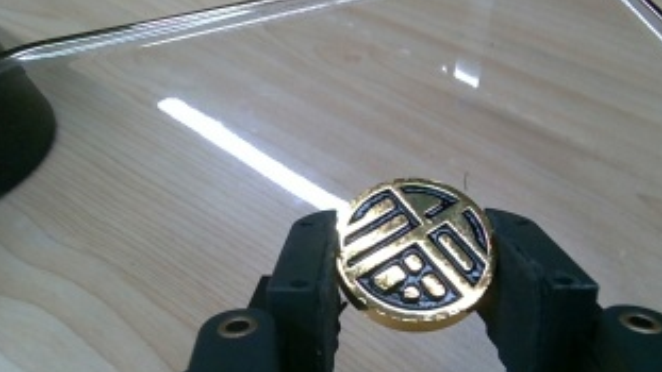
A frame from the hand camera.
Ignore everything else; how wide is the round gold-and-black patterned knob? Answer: About 0.030 meters
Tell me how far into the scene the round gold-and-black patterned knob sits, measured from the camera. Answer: About 0.092 meters
